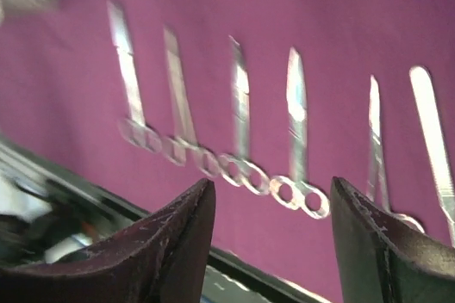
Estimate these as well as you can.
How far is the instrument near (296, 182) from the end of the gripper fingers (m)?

around 0.161 meters

